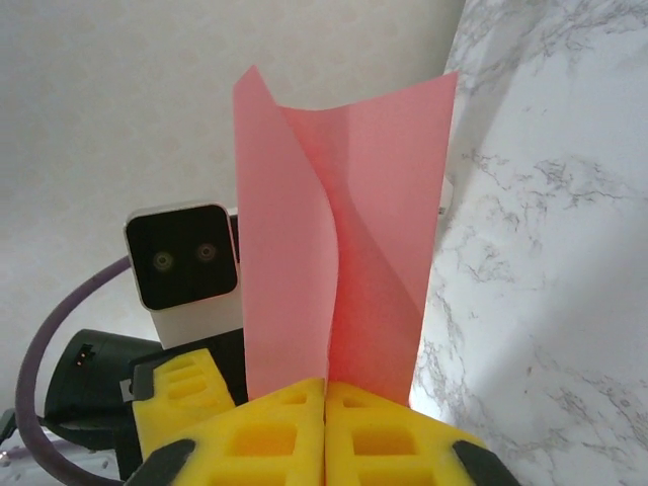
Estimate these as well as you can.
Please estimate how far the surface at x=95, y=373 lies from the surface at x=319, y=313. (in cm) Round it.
About 18 cm, straight-line.
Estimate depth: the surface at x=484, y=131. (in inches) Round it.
That's 18 in.
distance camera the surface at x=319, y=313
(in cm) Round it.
Looks like 10 cm.
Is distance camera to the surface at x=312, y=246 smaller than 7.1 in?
yes
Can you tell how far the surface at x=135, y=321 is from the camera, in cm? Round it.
63 cm or so.
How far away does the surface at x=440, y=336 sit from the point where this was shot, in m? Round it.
0.45 m.
